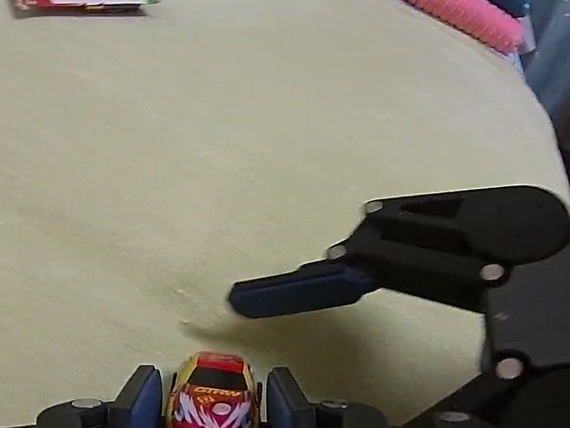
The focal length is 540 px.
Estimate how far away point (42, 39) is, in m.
0.364
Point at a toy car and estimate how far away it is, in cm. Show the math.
Position in the image: (213, 401)
Opposite edges: (166, 402), (259, 402)
Span in pixels = 259 - 166 = 93 px
Physical span: about 2.4 cm
Depth = focal length * physical span / span in pixels = 540 * 2.4 / 93 = 13.9 cm
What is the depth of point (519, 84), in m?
0.706
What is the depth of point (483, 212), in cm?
19.7
